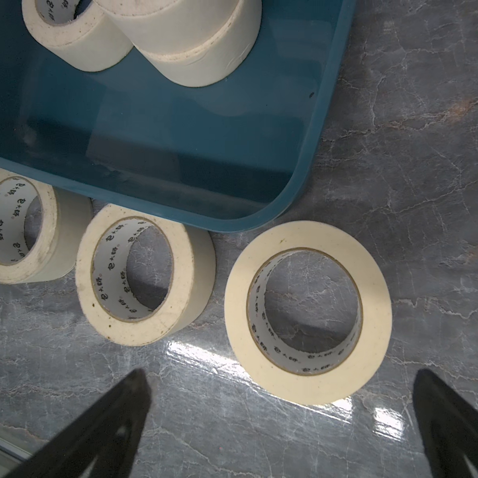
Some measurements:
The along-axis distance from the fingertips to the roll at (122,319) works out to 102 mm.
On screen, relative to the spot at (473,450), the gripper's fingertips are higher.
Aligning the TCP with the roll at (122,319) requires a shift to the left.
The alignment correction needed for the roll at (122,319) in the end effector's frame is 128 mm to the left and 69 mm down.
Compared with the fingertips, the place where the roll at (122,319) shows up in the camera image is higher.
